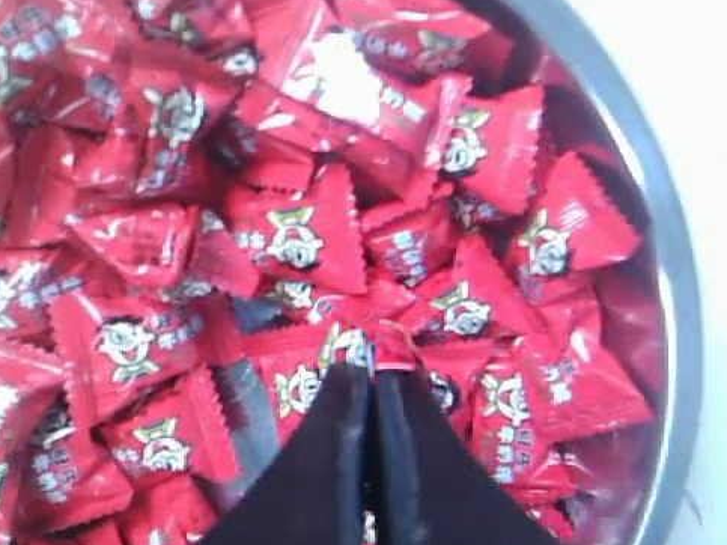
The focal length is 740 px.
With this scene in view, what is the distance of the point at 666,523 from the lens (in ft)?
0.584

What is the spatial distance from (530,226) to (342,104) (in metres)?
0.052

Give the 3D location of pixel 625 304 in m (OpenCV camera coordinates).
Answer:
(0.062, 0.008, 0.177)

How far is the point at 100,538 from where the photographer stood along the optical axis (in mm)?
199

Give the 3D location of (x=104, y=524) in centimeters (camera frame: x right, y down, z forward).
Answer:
(-6.6, 6.4, 19.8)

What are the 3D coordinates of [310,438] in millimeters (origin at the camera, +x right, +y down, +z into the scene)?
(-6, 20, 92)

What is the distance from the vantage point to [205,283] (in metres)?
0.169

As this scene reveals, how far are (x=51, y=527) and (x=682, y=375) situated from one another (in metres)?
0.154

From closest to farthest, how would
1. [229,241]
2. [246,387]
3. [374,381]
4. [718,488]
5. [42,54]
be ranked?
1. [374,381]
2. [42,54]
3. [229,241]
4. [246,387]
5. [718,488]

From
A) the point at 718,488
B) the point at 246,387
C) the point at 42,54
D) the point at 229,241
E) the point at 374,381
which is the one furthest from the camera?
the point at 718,488

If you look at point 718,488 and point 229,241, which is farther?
point 718,488

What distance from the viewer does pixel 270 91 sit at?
15.6 centimetres

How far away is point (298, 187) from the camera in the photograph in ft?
0.552

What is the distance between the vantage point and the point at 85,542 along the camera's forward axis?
0.199m

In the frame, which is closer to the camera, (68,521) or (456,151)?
(456,151)

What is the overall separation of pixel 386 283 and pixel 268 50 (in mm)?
62

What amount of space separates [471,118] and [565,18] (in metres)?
0.028

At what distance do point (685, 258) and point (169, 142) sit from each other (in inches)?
4.47

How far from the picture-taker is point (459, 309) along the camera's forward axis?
18.2cm

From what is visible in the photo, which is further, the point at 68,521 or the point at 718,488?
the point at 718,488

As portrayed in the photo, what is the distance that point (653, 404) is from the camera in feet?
0.569

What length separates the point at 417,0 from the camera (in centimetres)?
15.3

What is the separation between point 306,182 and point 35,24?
0.063m
